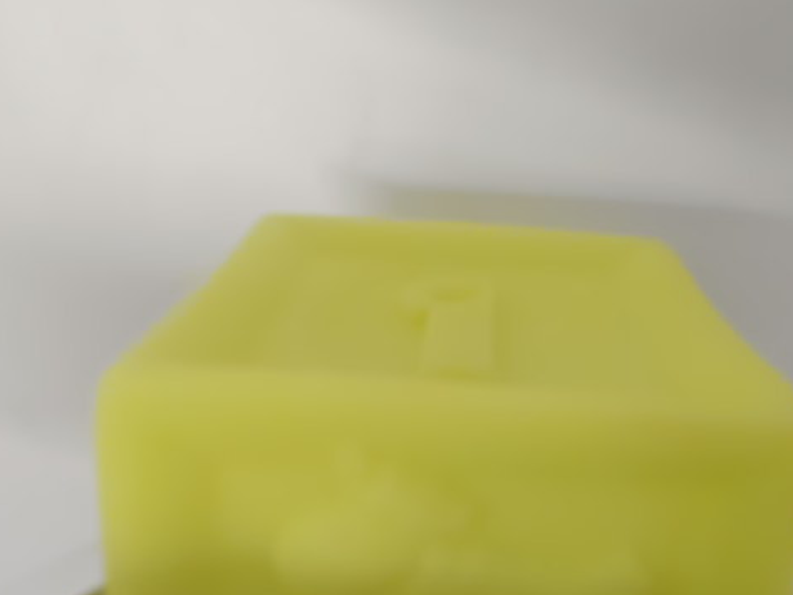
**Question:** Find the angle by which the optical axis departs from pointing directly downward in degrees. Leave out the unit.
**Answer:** 20

